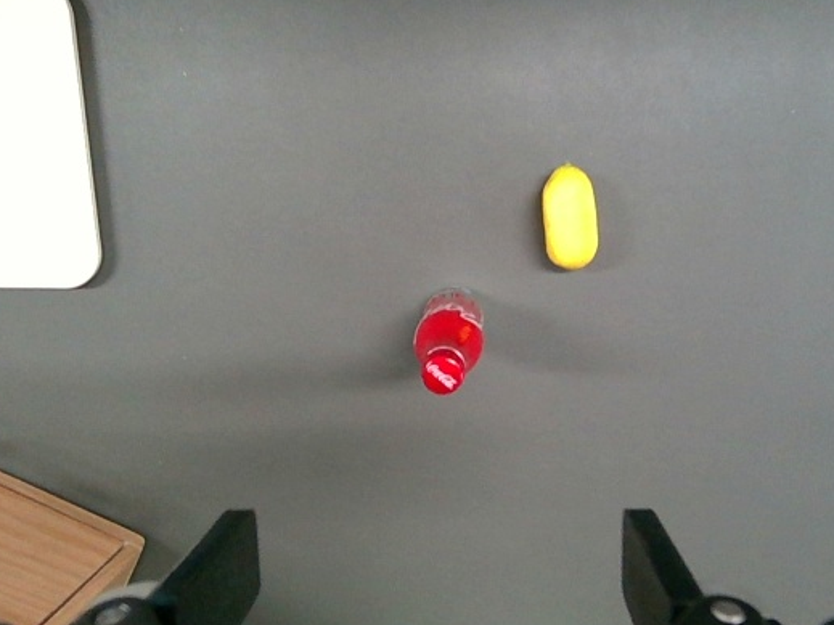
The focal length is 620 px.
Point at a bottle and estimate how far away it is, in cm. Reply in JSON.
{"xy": [449, 336], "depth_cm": 44.0}
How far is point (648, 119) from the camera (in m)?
0.543
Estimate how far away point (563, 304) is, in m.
0.575
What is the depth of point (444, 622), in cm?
63.8
